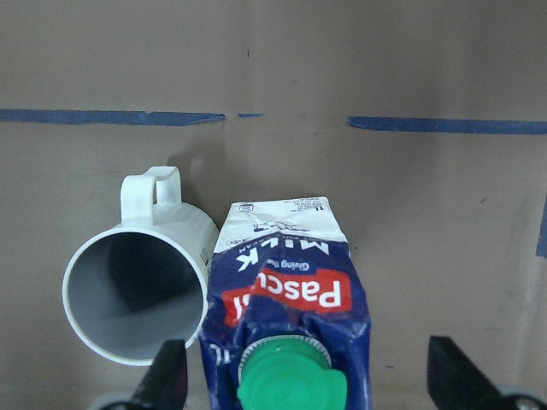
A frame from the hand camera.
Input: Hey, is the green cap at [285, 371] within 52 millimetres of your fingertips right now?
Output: Yes.
